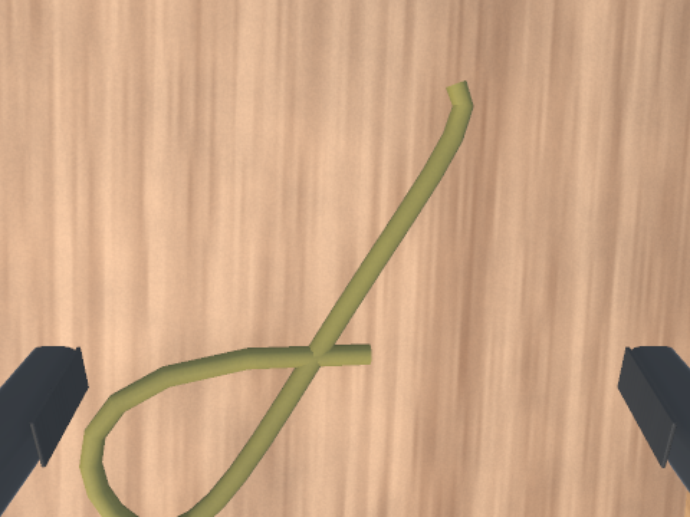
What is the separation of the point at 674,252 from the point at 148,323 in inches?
6.76

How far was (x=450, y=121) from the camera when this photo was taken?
8.28 inches

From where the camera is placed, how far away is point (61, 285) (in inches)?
7.91

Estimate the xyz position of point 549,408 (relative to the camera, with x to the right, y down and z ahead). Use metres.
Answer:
(0.068, 0.050, 0.232)

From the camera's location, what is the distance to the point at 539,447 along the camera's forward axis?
0.232 m

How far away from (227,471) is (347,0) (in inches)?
5.71

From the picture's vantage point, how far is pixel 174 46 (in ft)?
0.654

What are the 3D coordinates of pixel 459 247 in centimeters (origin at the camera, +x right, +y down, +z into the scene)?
(3.6, -0.3, 22.0)

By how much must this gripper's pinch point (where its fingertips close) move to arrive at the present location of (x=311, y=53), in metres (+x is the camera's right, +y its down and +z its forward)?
(-0.011, -0.080, 0.077)

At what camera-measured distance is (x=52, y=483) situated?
207mm

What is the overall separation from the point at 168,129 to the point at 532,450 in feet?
0.507

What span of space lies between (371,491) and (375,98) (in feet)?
0.407

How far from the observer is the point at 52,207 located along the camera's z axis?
0.651ft

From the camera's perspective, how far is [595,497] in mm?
238

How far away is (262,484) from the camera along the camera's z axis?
218 millimetres

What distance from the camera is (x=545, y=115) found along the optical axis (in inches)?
8.68

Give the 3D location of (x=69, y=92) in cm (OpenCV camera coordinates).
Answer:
(-7.7, -4.6, 19.6)

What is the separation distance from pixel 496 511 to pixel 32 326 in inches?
6.20

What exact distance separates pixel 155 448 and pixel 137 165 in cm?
8.5
